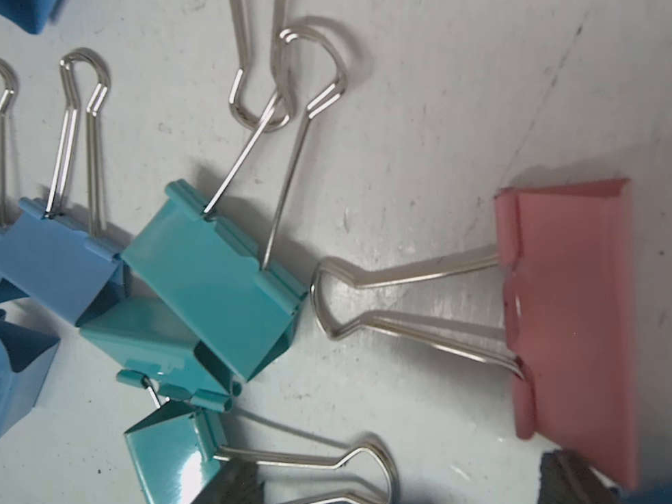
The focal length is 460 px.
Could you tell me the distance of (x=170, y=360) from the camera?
0.437ft

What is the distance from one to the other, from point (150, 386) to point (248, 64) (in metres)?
0.099

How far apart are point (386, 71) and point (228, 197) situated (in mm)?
55

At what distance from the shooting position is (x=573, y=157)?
8.4 cm

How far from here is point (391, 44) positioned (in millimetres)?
93

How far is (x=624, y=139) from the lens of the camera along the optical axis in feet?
0.260

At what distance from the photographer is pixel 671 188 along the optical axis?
7.8 cm

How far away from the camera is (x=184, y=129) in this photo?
12.7cm

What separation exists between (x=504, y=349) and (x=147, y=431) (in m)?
0.107

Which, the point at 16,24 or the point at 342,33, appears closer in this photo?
the point at 342,33

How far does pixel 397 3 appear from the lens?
0.295 ft

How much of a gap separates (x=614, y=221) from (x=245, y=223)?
8.7 centimetres

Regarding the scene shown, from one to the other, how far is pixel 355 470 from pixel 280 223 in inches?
2.60

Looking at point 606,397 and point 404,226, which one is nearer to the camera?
point 606,397

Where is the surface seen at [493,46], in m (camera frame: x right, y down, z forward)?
(0.031, -0.037, 0.084)

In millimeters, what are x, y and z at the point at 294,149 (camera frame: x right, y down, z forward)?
(-9, -23, 109)

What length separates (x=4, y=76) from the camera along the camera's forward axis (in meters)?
0.155

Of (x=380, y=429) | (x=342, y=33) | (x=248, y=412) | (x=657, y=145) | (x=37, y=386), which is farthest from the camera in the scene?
(x=37, y=386)

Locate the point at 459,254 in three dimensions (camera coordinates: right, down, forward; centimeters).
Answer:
(2.8, 0.0, 10.0)

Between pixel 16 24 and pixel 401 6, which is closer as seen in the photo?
pixel 401 6

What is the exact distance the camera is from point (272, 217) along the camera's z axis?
0.121 meters

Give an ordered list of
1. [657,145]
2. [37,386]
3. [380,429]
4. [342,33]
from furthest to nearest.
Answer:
[37,386]
[380,429]
[342,33]
[657,145]
